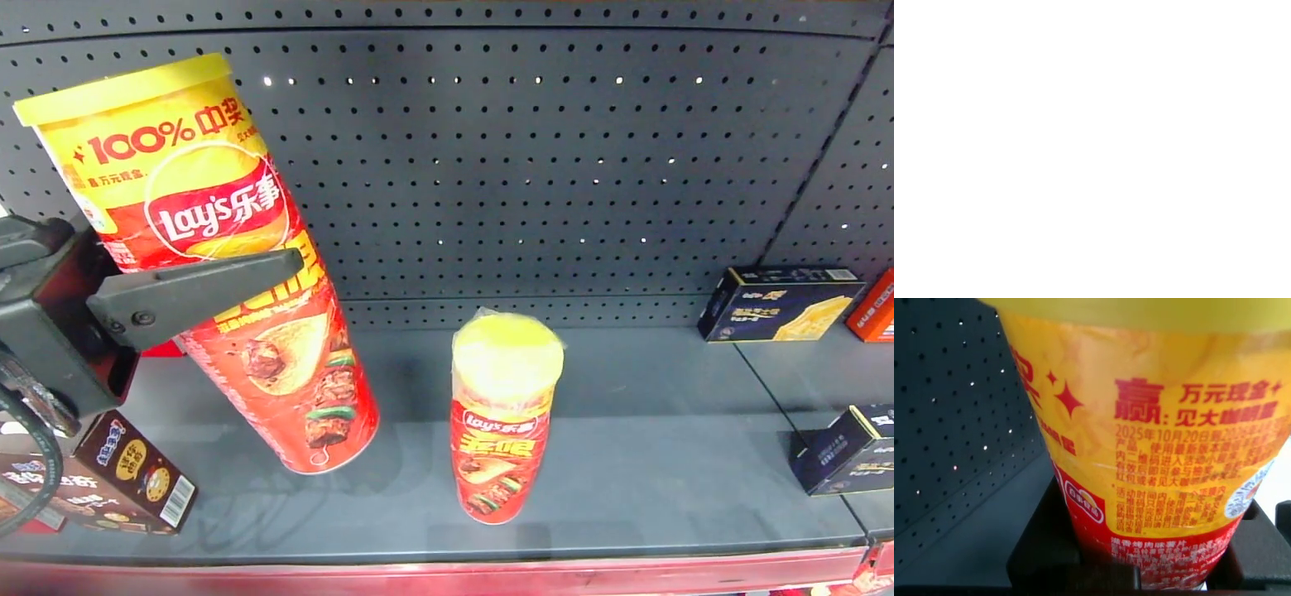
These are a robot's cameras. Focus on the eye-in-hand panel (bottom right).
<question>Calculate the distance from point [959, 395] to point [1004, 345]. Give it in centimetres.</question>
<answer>8.9 centimetres</answer>
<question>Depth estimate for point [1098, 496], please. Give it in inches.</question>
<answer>2.3 inches</answer>
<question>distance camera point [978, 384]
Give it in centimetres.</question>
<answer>35.0 centimetres</answer>
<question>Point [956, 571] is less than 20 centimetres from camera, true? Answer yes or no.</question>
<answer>no</answer>
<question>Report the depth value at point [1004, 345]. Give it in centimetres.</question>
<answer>36.3 centimetres</answer>
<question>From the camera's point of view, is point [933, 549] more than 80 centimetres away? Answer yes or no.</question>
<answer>no</answer>
